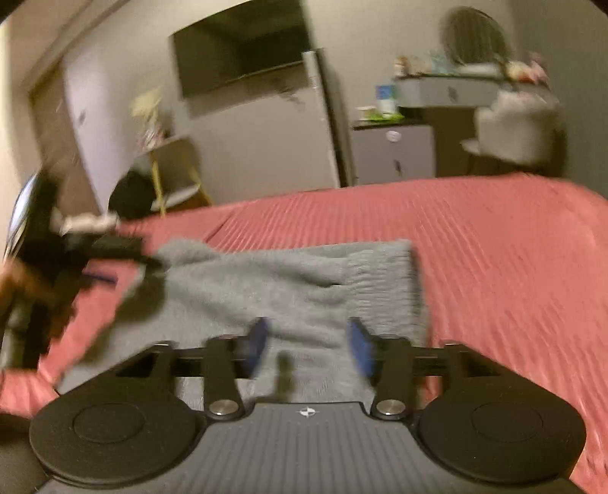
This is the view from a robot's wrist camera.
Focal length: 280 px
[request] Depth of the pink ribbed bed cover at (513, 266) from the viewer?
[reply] Approximately 278 mm.
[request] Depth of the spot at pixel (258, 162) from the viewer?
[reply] Approximately 2012 mm.
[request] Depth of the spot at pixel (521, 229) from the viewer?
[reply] Approximately 337 mm.
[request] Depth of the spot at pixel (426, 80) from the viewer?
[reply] Approximately 1142 mm.
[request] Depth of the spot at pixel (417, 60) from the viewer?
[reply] Approximately 1351 mm.
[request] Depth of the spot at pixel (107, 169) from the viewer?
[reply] Approximately 2200 mm.
